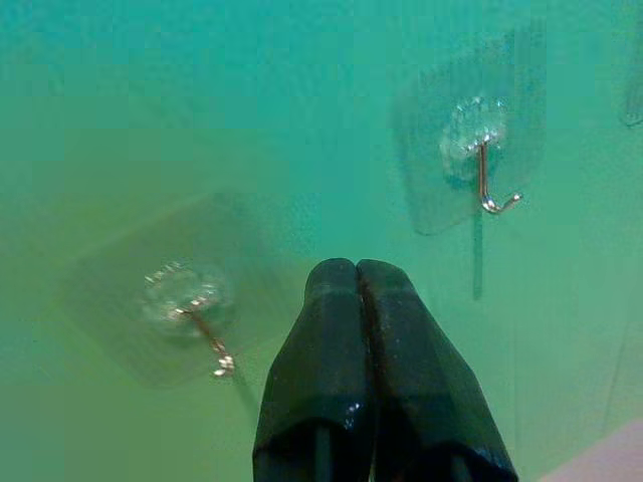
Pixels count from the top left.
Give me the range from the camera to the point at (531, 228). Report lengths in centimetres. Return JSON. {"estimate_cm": 17.2}
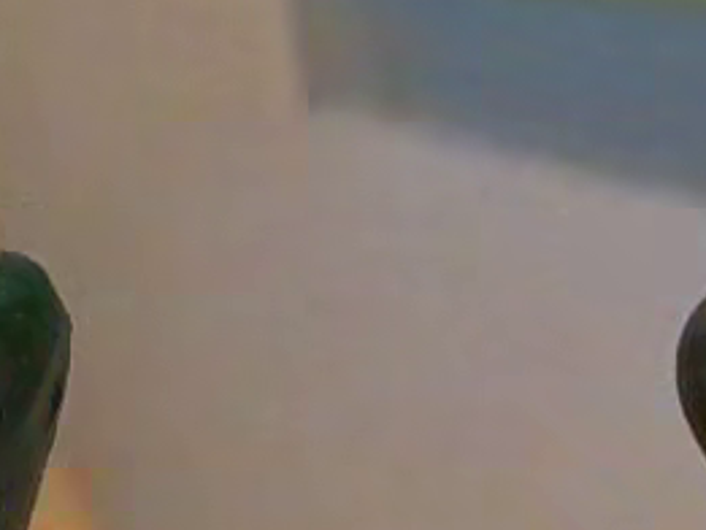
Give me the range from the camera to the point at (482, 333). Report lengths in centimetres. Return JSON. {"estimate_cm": 39.4}
